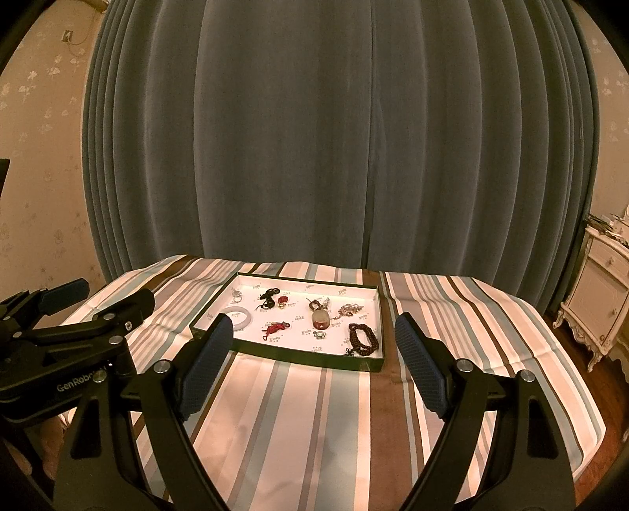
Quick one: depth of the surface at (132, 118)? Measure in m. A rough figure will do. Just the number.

0.70

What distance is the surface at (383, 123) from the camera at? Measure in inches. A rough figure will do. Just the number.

27

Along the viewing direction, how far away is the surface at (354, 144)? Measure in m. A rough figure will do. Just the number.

0.73

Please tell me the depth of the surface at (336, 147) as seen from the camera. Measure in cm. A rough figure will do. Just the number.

74

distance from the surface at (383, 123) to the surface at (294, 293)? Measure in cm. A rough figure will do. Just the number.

61

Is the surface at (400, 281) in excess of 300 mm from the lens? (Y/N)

Y

